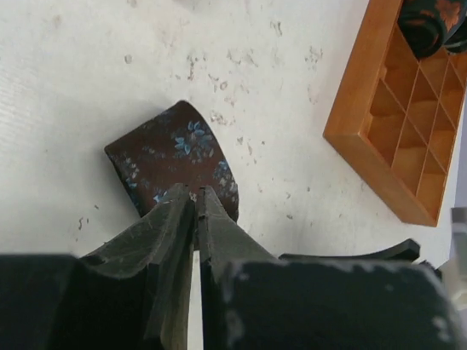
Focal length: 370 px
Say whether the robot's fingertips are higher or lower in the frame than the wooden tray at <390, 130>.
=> lower
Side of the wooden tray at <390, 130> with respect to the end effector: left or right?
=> right
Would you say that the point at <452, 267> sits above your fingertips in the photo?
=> no
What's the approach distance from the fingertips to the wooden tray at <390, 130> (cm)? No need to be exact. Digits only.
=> 25
